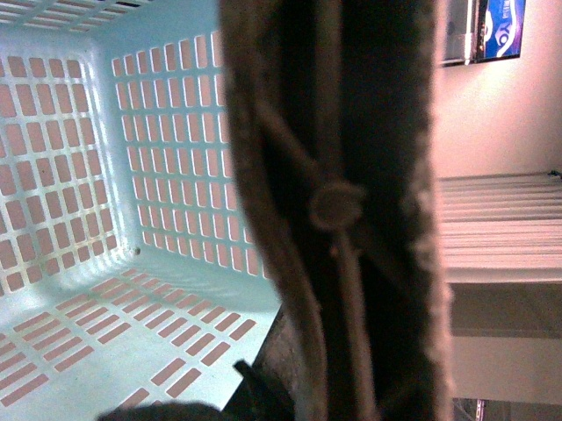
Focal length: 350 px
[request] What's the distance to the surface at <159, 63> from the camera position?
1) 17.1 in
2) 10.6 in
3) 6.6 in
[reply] 2
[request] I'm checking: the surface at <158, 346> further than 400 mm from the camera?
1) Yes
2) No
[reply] 2
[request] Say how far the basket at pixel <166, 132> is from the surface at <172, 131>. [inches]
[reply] 0.3 in
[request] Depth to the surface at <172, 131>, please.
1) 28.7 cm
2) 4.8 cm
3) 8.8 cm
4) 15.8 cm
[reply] 1
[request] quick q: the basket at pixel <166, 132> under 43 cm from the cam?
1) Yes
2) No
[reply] 1
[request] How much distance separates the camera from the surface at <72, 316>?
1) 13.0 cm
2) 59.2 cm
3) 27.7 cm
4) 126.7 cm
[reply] 3
